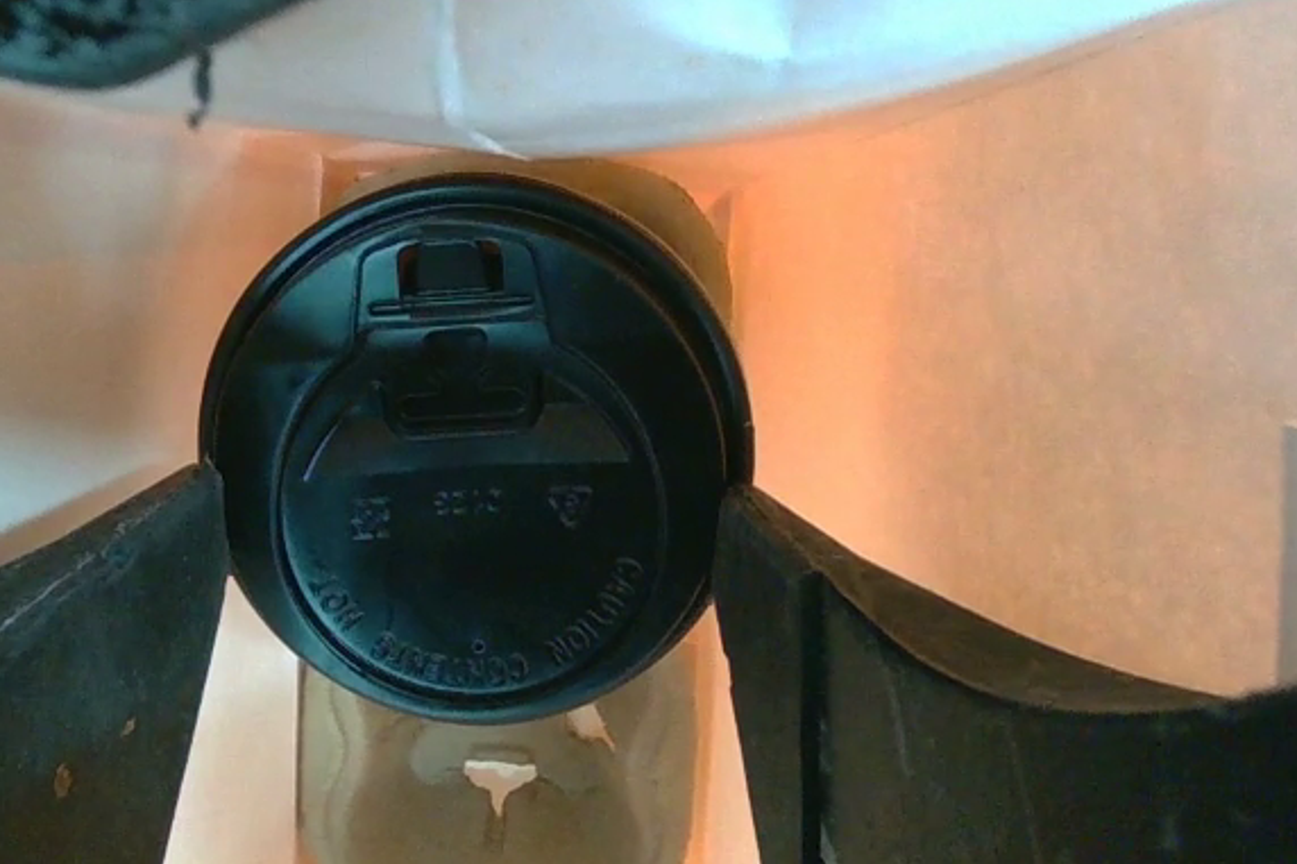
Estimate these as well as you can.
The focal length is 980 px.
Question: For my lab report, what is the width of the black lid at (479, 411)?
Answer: Roughly 3.1 in

